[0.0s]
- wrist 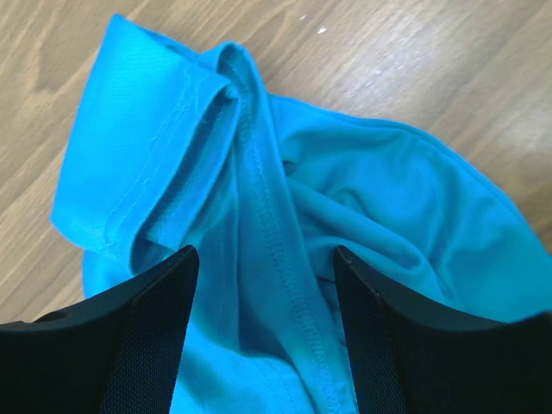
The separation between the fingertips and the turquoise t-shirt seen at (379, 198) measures 6.3 centimetres.
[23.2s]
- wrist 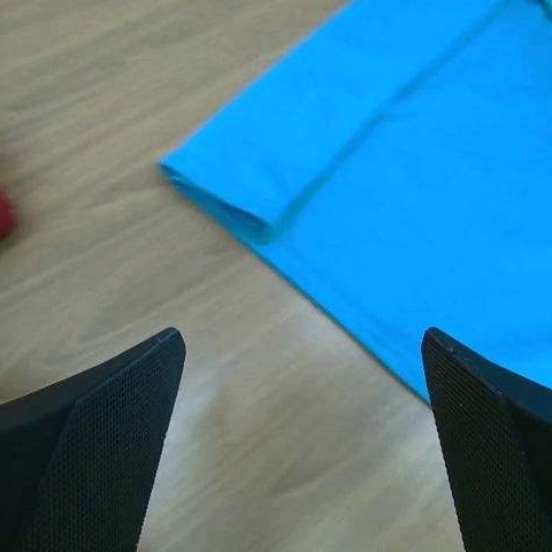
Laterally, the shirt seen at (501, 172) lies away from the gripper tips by 15.1 centimetres right.
